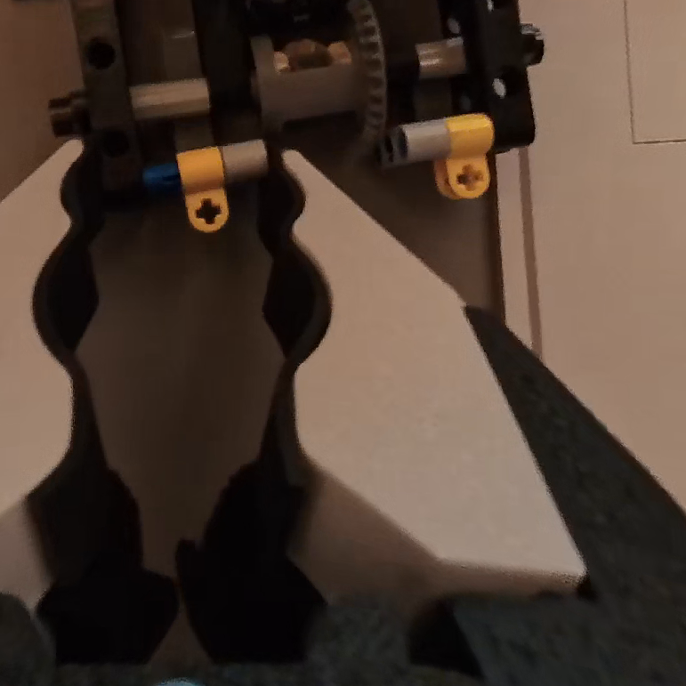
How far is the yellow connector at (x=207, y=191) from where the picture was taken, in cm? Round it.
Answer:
Around 13 cm
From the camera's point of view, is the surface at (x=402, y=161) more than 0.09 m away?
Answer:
Yes
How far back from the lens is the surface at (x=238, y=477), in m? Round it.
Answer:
Around 0.16 m
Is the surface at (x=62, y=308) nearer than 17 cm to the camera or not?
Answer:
Yes
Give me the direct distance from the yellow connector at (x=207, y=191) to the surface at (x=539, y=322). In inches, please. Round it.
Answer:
Around 3 in
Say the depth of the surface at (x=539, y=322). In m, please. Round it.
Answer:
Around 0.17 m
